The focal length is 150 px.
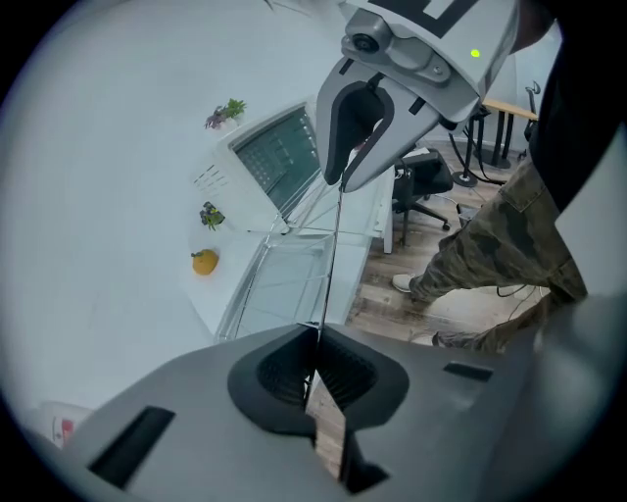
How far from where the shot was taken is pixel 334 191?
0.413 metres

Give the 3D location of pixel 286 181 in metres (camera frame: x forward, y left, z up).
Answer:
(0.576, 0.106, 0.287)

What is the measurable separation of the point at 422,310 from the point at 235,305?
0.993 m

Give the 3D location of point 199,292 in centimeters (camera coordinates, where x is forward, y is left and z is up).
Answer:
(44.3, 40.2, -14.9)

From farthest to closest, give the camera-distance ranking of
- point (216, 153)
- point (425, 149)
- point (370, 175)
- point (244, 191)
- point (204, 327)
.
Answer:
point (425, 149) > point (204, 327) > point (244, 191) > point (216, 153) > point (370, 175)

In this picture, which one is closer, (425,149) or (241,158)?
(241,158)

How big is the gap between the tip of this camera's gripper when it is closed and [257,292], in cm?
26.3

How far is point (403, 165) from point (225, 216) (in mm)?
703

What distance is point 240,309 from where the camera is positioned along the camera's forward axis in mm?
321

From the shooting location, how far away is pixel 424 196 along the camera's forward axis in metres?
1.132

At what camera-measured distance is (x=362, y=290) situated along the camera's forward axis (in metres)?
0.980

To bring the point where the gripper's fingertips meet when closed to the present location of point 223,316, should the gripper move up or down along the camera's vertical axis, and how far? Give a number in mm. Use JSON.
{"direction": "down", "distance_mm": 104}

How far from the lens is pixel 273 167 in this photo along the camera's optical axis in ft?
1.942

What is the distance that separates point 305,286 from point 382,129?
264 millimetres

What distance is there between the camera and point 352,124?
4.20 inches

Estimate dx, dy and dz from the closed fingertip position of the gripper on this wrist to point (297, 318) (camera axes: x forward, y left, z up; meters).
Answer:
(0.143, 0.035, -0.068)

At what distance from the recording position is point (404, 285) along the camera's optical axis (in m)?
0.849

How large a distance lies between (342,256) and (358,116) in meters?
0.228

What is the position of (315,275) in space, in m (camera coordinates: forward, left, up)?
(0.290, -0.008, -0.048)

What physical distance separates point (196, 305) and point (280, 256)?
36.0cm

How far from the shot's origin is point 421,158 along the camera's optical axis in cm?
52.7

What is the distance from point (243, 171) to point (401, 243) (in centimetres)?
114.1

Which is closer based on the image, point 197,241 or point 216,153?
point 216,153

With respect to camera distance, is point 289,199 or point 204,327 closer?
point 289,199

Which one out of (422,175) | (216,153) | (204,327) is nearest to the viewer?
(216,153)

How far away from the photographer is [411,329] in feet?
2.368

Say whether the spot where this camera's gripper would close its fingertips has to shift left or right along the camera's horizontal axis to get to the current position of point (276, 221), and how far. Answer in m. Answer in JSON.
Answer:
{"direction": "left", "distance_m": 0.095}
